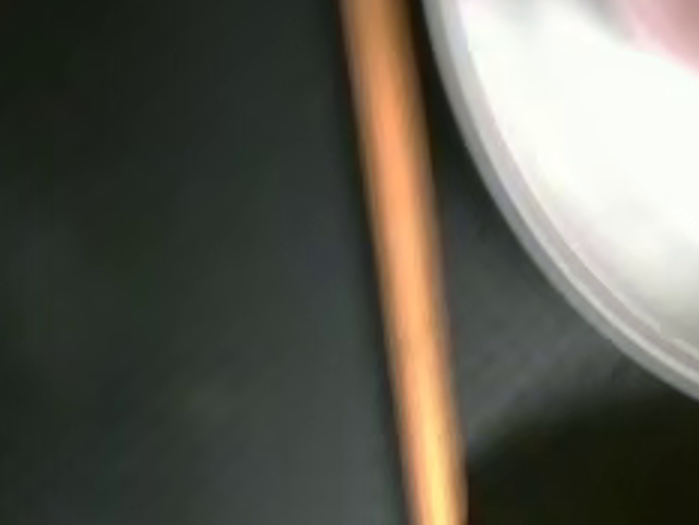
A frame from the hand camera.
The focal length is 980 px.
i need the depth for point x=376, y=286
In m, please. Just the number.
0.18

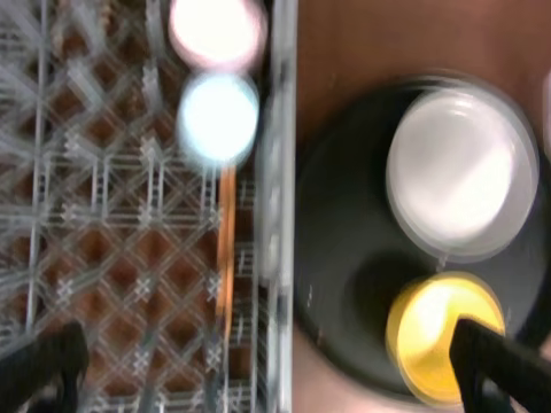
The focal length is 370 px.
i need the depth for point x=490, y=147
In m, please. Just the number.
0.44

